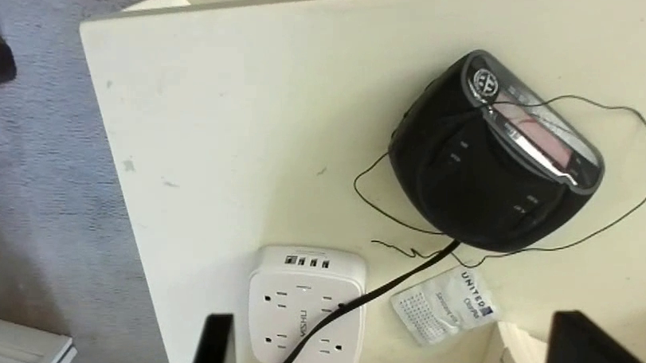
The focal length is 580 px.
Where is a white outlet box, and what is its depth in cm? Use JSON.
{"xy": [286, 286], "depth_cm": 48.3}
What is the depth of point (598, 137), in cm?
42.1
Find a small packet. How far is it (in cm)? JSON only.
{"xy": [448, 308], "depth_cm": 51.1}
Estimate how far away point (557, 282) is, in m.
0.491
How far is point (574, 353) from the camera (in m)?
0.146
